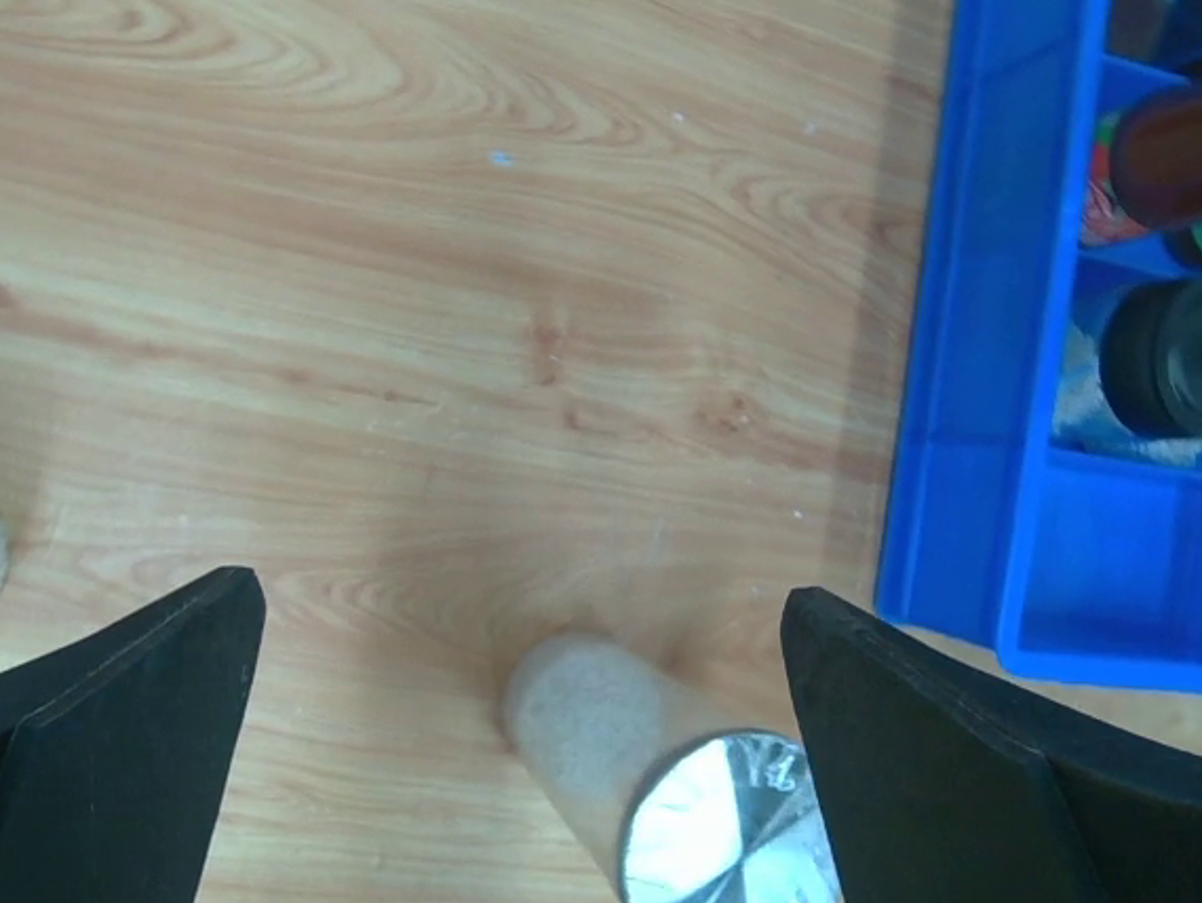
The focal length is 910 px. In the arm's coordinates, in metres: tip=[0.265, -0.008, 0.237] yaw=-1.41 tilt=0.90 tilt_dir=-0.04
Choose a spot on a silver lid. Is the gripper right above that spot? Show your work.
Silver lid: pixel (730, 878)
Spot straight below the gripper: (380, 521)
Error right in the picture: about 0.081 m
Error up in the picture: about -0.089 m
Picture right, in the arm's axes = (cos(yaw), sin(yaw)) = (cos(-1.41), sin(-1.41)) = (0.160, -0.987)
Picture up, in the arm's axes = (-sin(yaw), cos(yaw)) = (0.987, 0.160)
Move = error right * picture right + error up * picture up = 0.081 * (0.160, -0.987) + (-0.089) * (0.987, 0.160) = (-0.075, -0.094) m
Goal = tip + move = (0.265, -0.008) + (-0.075, -0.094) = (0.190, -0.102) m
Distance to move = sqrt((-0.075)^2 + (-0.094)^2) = 0.120 m
Lined up (within 0.02 m)? 0.120 >= 0.02, so no
